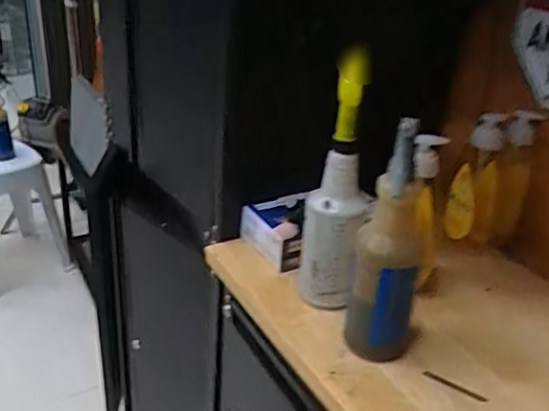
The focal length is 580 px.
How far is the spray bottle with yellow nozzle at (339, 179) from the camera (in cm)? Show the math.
Edge pixels: (367, 52), (308, 303)
Real size ≈ 33.5 cm
Apparent size = sqrt((367 - 308)^2 + (303 - 52)^2) = 258 px
Depth = focal length * real size / apparent size = 580 * 33.5 / 258 = 75.3 cm
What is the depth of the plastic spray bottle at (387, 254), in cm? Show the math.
Edge pixels: (404, 118), (373, 361)
Real size ≈ 29.3 cm
Apparent size = sqrt((404 - 373)^2 + (361 - 118)^2) = 245 px
Depth = focal length * real size / apparent size = 580 * 29.3 / 245 = 69.4 cm
